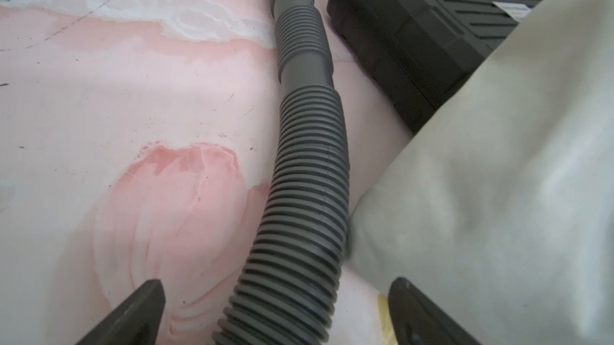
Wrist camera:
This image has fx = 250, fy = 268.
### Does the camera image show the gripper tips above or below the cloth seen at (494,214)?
below

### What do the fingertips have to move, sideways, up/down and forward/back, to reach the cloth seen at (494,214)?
0.086m to the right; 0.024m up; 0.015m forward

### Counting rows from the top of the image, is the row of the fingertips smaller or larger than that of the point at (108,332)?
smaller

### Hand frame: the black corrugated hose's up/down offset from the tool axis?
0.011m down

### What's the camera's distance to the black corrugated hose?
0.092m

